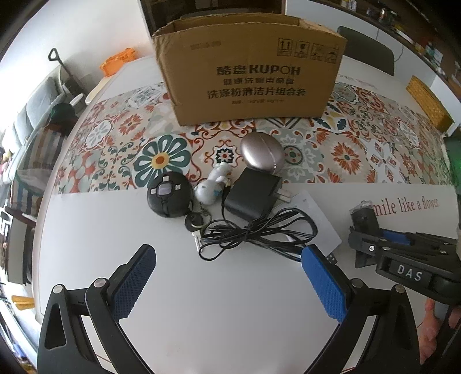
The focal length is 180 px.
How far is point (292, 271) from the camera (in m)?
0.17
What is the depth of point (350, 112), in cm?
26.3
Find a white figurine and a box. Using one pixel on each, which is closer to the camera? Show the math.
White figurine: pixel (209, 190), depth ≈ 18.4 cm
Box: pixel (239, 65), depth ≈ 16.3 cm
Depths: 16.3 < 18.4
Answer: box
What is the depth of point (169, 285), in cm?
16.8
